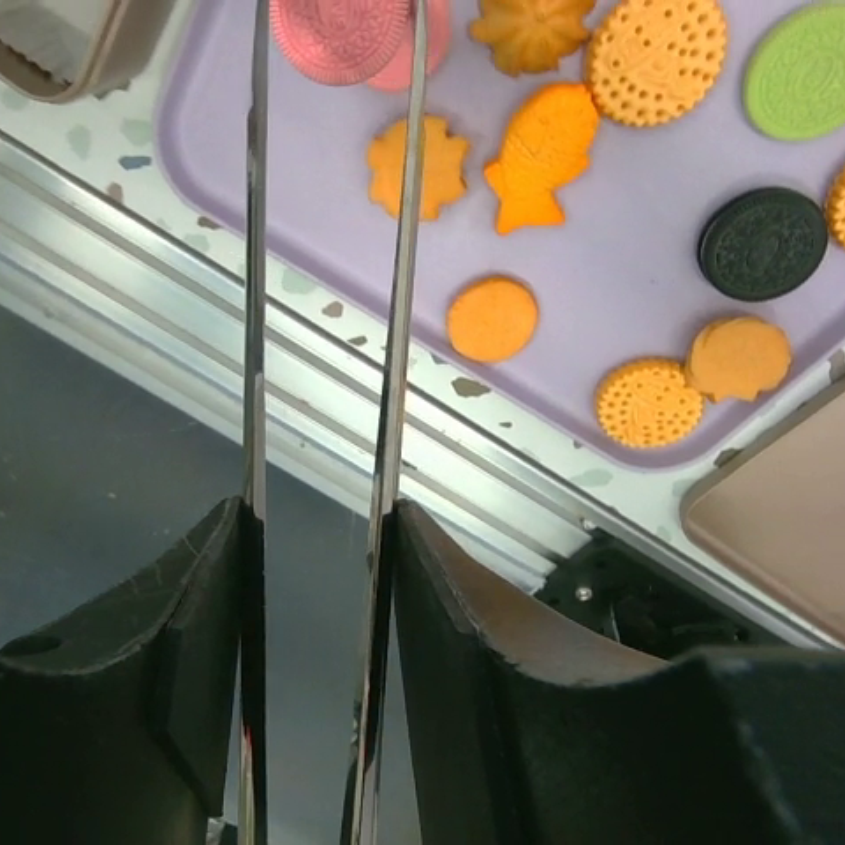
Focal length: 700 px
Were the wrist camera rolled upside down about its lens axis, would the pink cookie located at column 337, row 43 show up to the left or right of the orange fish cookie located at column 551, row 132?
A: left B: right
B: right
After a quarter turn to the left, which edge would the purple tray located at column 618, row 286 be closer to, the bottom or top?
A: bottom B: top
B: top
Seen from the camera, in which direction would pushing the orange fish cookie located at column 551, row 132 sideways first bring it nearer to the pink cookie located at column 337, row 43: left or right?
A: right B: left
B: left
